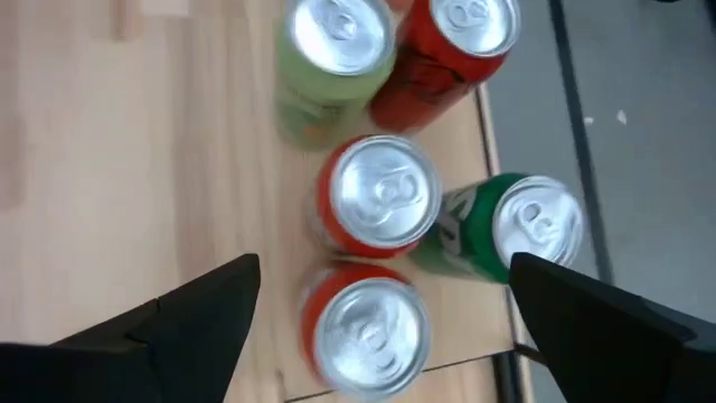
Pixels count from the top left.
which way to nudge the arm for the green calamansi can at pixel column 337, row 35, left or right Left.
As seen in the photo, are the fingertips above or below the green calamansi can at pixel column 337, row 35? Below.
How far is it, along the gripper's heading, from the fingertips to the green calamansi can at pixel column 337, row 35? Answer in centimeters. 10.1 centimeters.
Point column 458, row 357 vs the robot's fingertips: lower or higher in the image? Lower.
